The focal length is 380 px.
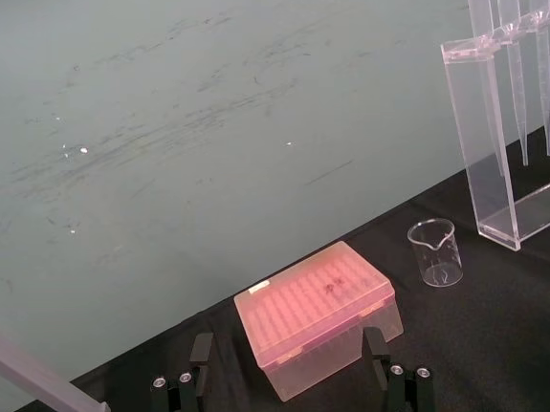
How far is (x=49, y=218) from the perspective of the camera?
0.60 m

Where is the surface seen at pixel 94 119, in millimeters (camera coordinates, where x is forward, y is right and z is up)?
(574, -275, 131)

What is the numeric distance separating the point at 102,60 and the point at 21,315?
44.7cm

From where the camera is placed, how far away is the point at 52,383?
0.34m

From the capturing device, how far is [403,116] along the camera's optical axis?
2.403ft

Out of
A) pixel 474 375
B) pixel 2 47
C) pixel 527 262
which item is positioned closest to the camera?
pixel 474 375

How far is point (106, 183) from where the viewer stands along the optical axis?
1.991 ft

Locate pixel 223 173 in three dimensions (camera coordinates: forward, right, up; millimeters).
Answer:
(661, -90, 57)

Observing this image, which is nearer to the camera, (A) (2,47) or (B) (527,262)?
(B) (527,262)

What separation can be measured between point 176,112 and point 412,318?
46.4 centimetres

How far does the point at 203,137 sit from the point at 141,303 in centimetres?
32.6

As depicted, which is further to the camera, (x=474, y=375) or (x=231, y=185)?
(x=231, y=185)

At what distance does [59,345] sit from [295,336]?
0.58 m

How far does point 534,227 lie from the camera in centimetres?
33.9

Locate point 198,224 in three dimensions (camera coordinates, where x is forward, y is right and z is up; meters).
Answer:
(0.678, -0.136, -0.032)

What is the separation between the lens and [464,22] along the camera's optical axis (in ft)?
2.33

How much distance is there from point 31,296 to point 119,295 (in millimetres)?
139

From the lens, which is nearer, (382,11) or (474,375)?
(474,375)

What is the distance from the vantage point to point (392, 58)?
688 mm

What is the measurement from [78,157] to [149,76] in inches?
6.52

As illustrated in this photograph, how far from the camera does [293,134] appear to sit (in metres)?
0.68

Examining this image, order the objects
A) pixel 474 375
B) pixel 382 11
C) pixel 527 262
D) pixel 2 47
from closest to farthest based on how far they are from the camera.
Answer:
pixel 474 375, pixel 527 262, pixel 2 47, pixel 382 11

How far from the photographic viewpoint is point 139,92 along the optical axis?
58.0cm
